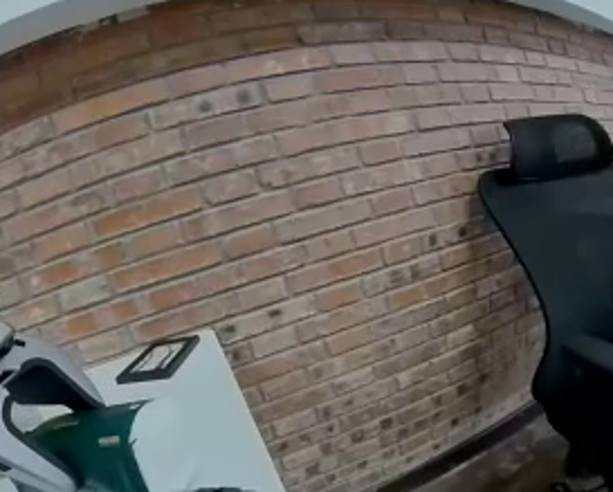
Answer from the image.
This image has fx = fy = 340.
[request] How far does the camera sit from pixel [328, 241]? Reply in plain English.
[reply] About 79.4 cm.
[request] Which one is farther, camera-wise: pixel [510, 432] or pixel [5, 82]? Reply in plain English.
[reply] Probably pixel [510, 432].
[request] Would pixel [436, 187] be farther from the viewpoint than pixel [165, 410]? Yes or no?
[reply] yes
